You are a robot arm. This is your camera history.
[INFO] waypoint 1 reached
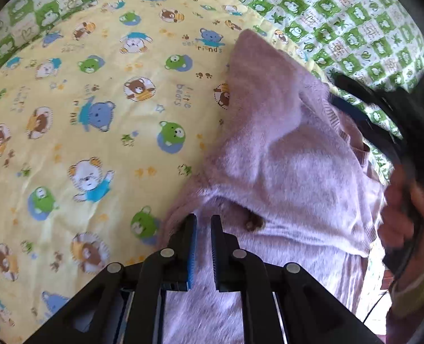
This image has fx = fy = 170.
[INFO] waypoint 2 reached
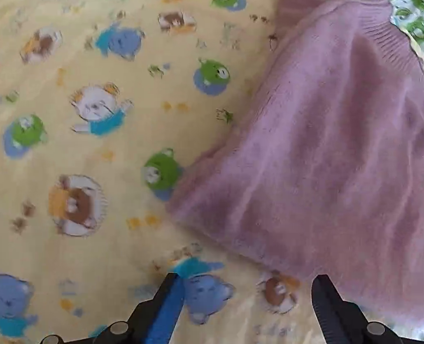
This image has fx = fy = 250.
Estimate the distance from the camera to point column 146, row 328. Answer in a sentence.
In this image, the depth of point column 146, row 328 is roughly 2.8 inches.
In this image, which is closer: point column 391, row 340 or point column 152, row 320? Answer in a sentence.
Looking at point column 391, row 340 and point column 152, row 320, what sits nearer the lens is point column 391, row 340.
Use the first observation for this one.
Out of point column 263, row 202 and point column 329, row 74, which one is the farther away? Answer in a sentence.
Of the pair point column 263, row 202 and point column 329, row 74, the one farther out is point column 329, row 74.
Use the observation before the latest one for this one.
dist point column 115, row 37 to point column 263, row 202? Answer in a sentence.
Measured in 3D, the distance from point column 115, row 37 to point column 263, row 202 is 9.3 inches.
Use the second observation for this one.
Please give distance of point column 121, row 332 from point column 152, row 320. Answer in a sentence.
The vector from point column 121, row 332 to point column 152, row 320 has a length of 0.5 inches.
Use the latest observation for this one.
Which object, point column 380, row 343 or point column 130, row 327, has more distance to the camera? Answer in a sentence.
Between point column 380, row 343 and point column 130, row 327, the object deeper in the scene is point column 130, row 327.
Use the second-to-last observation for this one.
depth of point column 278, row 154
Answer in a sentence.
The image puts point column 278, row 154 at a depth of 6.0 inches.
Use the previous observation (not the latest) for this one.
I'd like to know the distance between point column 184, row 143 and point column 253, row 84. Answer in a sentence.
Measured in 3D, the distance from point column 184, row 143 to point column 253, row 84 is 3.6 inches.
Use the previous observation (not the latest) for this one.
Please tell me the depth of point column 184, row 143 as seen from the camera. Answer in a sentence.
The camera's distance to point column 184, row 143 comes out to 5.7 inches.
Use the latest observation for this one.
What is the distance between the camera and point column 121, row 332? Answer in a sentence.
From the lens, point column 121, row 332 is about 2.7 inches away.
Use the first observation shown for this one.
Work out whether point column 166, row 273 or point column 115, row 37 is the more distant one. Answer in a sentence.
Of point column 166, row 273 and point column 115, row 37, the one sitting further away is point column 115, row 37.
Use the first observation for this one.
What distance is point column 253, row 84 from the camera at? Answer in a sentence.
From where the picture was taken, point column 253, row 84 is about 6.1 inches away.
